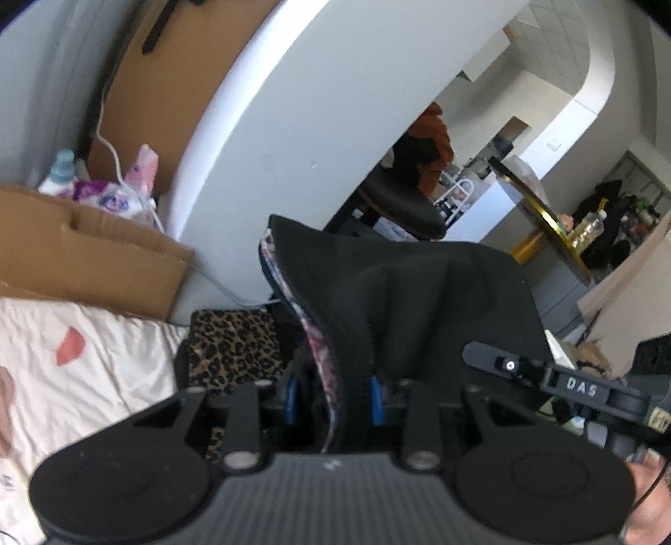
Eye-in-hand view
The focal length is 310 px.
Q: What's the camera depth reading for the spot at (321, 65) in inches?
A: 12.5
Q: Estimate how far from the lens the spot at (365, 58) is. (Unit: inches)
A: 12.7
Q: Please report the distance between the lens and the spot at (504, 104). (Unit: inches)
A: 95.2
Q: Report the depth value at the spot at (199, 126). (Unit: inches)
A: 21.6
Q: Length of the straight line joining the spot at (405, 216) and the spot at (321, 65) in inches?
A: 17.7
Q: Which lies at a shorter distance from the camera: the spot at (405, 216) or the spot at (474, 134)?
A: spot at (405, 216)
